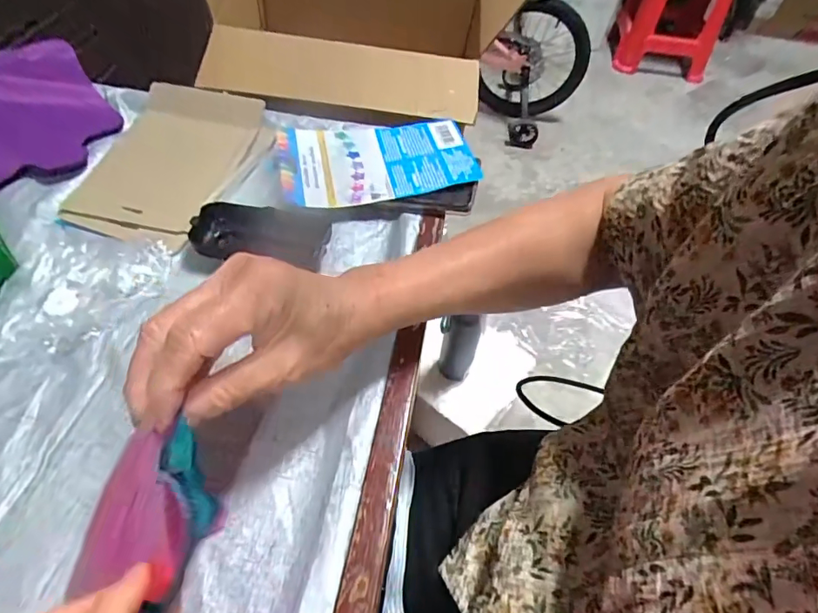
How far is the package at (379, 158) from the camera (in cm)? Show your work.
Edge pixels: (279, 171), (478, 161)
True size ≈ 19.2 cm
Size in pixels = √((478 - 279)² + (171 - 161)²) = 199 px
Focal length ≈ 500 px
Distance from the camera = focal length × true size / size in pixels = 500 × 19.2 / 199 = 48.2 cm
